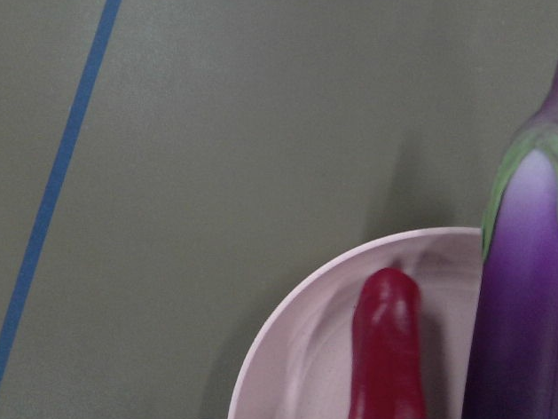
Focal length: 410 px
Operator: how far apart the point at [460, 262] and the point at [550, 312]
Answer in meters. Roughly is fine.
Robot: 0.05 metres.
Operator: Compared with the point at [460, 262], is the point at [220, 220] farther from the camera? Answer yes or no.
Robot: Yes.
Operator: Compared with the point at [211, 103], is the point at [446, 344] farther from the camera? Answer yes or no.
Robot: No.
Operator: Is it the point at [537, 118] or the point at [310, 224] that's farther from the camera?
Robot: The point at [310, 224].
Operator: Give me the range from the camera to the point at [550, 312]. Answer in meters. Roughly is fine.
Robot: 0.14 metres.
Operator: How far apart, point to point, are the point at [220, 220] and the point at [310, 224], in meters? Roughly is fine.
Robot: 0.05 metres.
